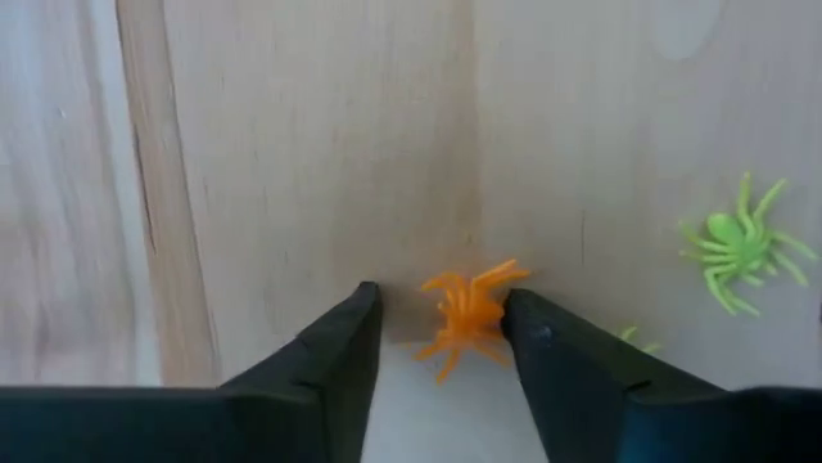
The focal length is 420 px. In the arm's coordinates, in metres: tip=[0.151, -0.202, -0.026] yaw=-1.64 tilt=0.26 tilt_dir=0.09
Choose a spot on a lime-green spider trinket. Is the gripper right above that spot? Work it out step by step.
Lime-green spider trinket: pixel (739, 245)
Going straight down, the gripper lands at: (452, 308)
Gap right in the picture ~ 0.068 m
Gap up in the picture ~ 0.018 m
Picture right, in the arm's axes = (cos(yaw), sin(yaw)) = (cos(-1.64), sin(-1.64)) = (-0.069, -0.998)
Picture up, in the arm's axes = (-sin(yaw), cos(yaw)) = (0.998, -0.069)
Move = gap right * picture right + gap up * picture up = 0.068 * (-0.069, -0.998) + 0.018 * (0.998, -0.069) = (0.013, -0.069) m
New position = tip + move = (0.151, -0.202) + (0.013, -0.069) = (0.164, -0.271) m
Length of the move = sqrt(0.013**2 + (-0.069)**2) = 0.070 m
Lined up (within 0.02 m)? 0.070 >= 0.02, so no
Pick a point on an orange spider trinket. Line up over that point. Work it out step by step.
Orange spider trinket: pixel (468, 313)
Going straight down, the gripper lands at: (452, 308)
Gap right in the picture ~ 0.003 m
Gap up in the picture ~ 0.000 m
Picture right, in the arm's axes = (cos(yaw), sin(yaw)) = (cos(-1.64), sin(-1.64)) = (-0.069, -0.998)
Picture up, in the arm's axes = (-sin(yaw), cos(yaw)) = (0.998, -0.069)
Move = gap right * picture right + gap up * picture up = 0.003 * (-0.069, -0.998) + 0.000 * (0.998, -0.069) = (0.000, -0.003) m
New position = tip + move = (0.151, -0.202) + (0.000, -0.003) = (0.151, -0.205) m
Length of the move = sqrt(0.000**2 + (-0.003)**2) = 0.003 m
Lined up before the move (within 0.02 m)? 0.003 < 0.02, so yes
